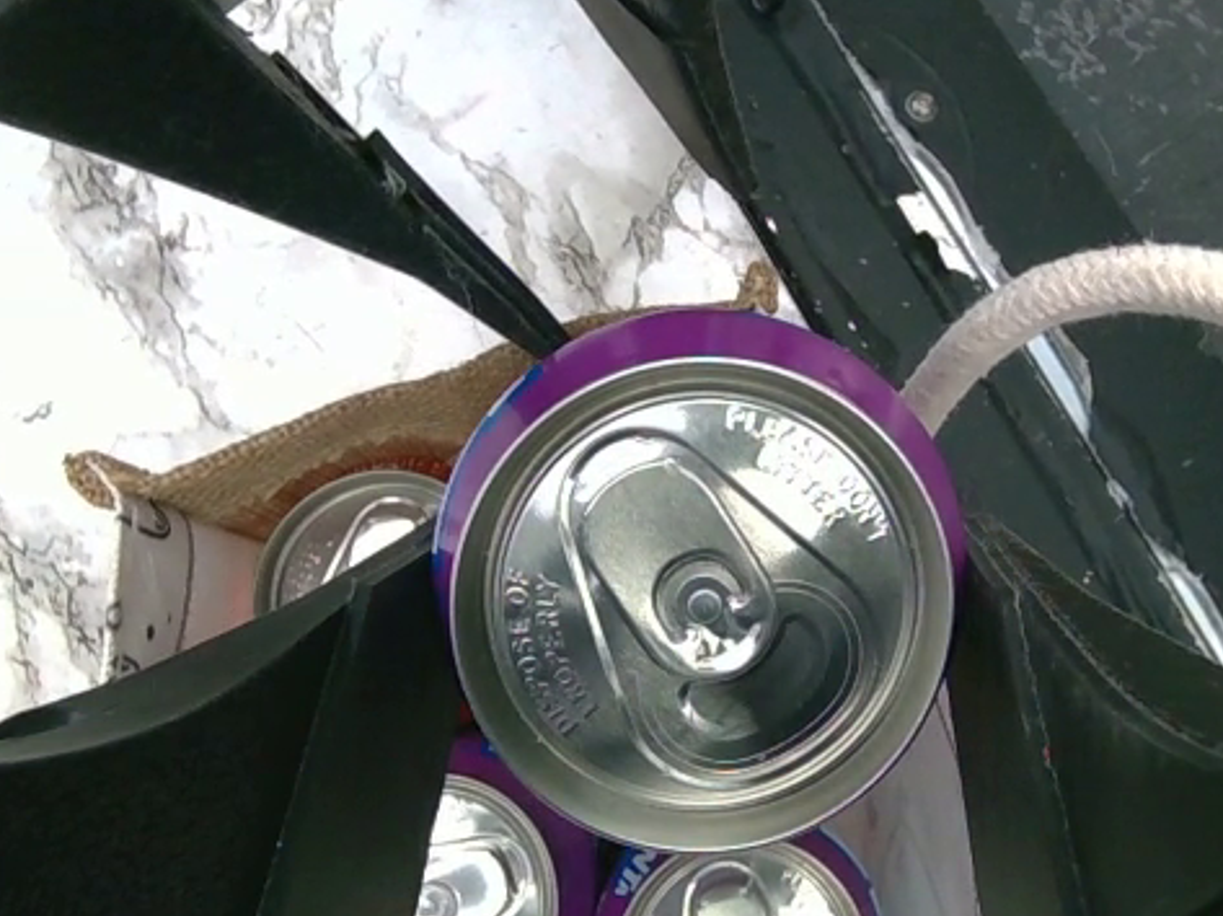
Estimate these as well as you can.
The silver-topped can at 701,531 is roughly 5.7 centimetres across.
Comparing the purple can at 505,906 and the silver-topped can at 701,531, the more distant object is the purple can.
